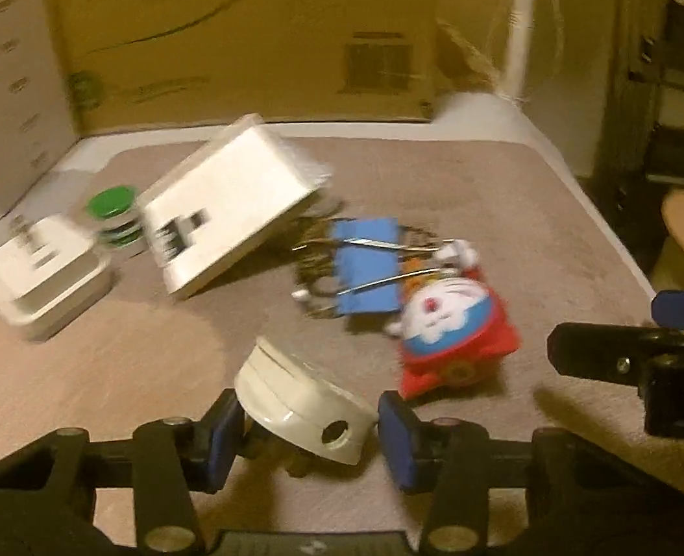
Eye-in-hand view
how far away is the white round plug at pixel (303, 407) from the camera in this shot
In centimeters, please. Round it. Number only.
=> 13
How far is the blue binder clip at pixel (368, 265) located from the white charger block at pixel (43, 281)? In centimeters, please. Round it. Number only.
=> 15
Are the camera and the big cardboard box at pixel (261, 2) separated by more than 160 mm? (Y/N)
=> Y
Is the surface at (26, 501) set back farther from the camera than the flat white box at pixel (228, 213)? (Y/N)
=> N
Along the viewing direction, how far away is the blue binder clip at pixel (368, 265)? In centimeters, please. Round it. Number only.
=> 21
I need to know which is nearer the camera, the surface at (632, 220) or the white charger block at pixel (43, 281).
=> white charger block at pixel (43, 281)
